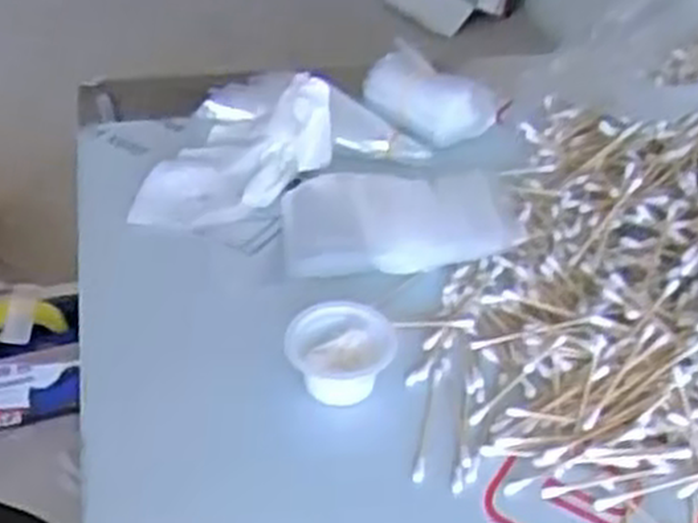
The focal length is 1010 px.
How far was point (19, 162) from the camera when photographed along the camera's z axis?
152.1 cm

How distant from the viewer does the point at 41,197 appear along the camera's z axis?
4.715ft

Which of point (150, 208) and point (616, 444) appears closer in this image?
point (616, 444)

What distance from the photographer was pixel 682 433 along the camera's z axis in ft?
1.541

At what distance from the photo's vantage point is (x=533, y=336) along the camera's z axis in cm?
52.5

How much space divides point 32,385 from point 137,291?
1.712ft

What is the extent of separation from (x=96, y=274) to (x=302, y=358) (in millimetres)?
168

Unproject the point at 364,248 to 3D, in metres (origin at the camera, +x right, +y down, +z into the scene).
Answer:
(0.009, -0.007, 0.568)

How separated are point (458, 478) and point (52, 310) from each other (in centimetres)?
69.0

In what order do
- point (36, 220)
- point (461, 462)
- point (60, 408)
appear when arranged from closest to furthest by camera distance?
point (461, 462) < point (60, 408) < point (36, 220)

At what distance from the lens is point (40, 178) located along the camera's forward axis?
147.4cm

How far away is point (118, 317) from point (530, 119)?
1.020ft

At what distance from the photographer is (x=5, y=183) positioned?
5.011 ft

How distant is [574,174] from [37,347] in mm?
614

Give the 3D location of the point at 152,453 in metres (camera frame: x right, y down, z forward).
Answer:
(-0.097, 0.095, 0.507)

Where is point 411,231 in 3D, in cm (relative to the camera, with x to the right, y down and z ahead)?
(3.6, -1.8, 57.8)

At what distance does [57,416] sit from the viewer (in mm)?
1068

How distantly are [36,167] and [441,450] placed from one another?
1.164 metres

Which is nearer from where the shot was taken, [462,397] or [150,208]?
[462,397]

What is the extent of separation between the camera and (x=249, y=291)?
1.863ft

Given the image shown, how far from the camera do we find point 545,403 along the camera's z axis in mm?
497

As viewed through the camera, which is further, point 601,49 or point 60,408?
point 60,408

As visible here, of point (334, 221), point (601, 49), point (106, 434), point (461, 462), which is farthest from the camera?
point (601, 49)
